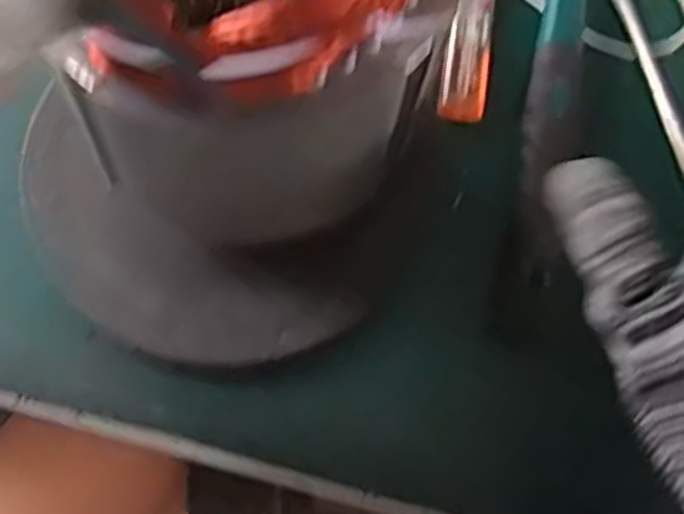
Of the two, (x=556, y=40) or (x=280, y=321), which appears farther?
(x=556, y=40)

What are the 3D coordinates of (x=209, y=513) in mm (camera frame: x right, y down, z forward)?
(-165, 309, 1040)

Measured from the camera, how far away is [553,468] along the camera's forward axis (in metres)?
0.42

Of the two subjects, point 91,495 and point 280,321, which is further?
point 91,495

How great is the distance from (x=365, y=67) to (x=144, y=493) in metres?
0.43

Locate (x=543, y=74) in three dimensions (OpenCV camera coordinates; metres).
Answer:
(0.096, -0.088, 0.405)

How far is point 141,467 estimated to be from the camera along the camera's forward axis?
59.3 cm

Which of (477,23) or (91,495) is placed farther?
(91,495)

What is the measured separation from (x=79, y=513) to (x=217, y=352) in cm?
27.1

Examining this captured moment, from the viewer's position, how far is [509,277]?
38.7 cm

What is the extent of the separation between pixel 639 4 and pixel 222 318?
28.1cm

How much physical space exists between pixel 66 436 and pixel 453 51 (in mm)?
367

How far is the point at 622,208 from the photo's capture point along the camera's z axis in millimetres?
282

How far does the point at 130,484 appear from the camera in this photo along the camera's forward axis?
1.930 ft

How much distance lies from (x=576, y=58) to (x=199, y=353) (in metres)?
0.23

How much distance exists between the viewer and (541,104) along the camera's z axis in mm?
402

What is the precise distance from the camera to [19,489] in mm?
557

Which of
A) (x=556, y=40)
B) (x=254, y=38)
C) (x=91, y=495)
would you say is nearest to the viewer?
(x=254, y=38)

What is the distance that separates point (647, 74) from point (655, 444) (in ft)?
0.76

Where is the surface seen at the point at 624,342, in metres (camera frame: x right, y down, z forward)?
(0.087, 0.025, 0.274)

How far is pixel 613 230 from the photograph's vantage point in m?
0.28

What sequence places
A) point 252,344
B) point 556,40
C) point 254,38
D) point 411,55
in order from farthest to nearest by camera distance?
point 556,40 > point 252,344 > point 411,55 > point 254,38

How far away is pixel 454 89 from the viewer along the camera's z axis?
1.385 feet
